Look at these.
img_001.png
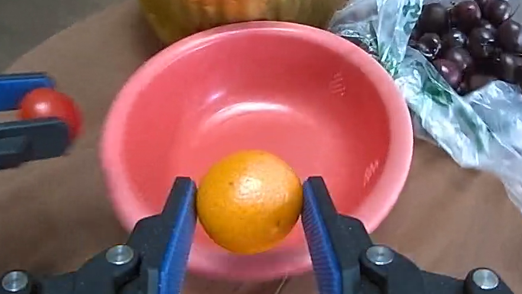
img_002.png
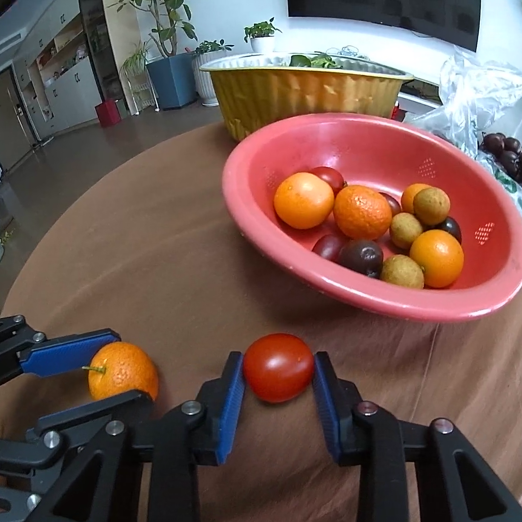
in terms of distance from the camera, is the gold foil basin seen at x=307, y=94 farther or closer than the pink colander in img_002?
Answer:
Farther
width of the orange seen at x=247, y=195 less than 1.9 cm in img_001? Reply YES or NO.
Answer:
NO
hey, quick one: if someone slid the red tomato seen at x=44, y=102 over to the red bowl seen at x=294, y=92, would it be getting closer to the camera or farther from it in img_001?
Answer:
Farther
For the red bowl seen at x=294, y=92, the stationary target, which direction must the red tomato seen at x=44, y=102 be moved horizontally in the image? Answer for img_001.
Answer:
Right
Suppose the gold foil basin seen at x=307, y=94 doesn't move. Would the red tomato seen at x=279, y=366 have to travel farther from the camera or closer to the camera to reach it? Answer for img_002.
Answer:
Farther
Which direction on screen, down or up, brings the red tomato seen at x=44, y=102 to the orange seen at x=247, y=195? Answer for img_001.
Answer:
Down
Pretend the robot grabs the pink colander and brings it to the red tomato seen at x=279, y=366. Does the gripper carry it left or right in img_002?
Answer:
Left
